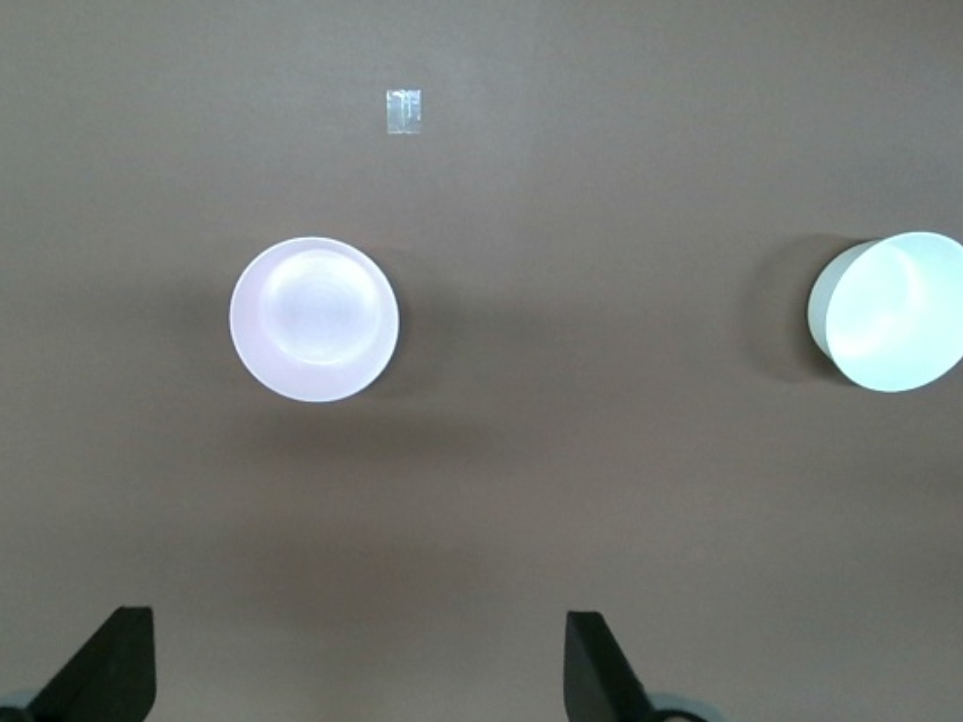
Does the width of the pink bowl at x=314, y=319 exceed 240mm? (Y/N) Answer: N
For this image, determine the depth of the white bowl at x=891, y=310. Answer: 546mm
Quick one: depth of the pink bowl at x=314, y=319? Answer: 537mm
